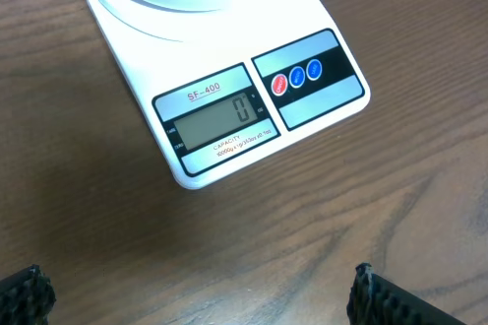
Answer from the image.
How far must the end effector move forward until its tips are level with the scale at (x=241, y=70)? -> 14.8 centimetres
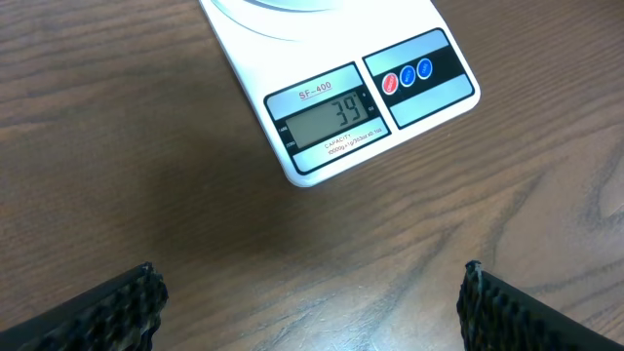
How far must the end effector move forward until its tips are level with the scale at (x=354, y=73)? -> 14.7 centimetres
